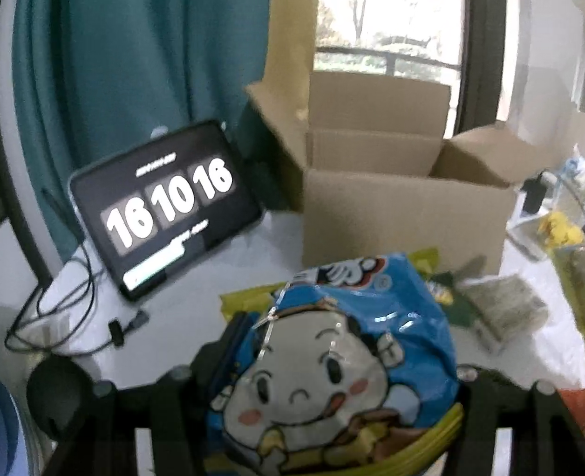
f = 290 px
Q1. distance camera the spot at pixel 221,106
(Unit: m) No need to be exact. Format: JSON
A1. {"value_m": 0.38}

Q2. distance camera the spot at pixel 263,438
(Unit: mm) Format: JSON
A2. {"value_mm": 60}

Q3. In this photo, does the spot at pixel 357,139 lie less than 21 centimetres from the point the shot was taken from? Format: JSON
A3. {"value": false}

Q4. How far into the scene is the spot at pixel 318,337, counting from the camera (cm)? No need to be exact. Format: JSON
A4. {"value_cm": 7}

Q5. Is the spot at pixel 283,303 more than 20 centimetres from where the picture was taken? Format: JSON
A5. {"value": false}

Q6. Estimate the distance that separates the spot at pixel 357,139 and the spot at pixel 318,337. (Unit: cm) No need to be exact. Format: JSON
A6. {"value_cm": 48}

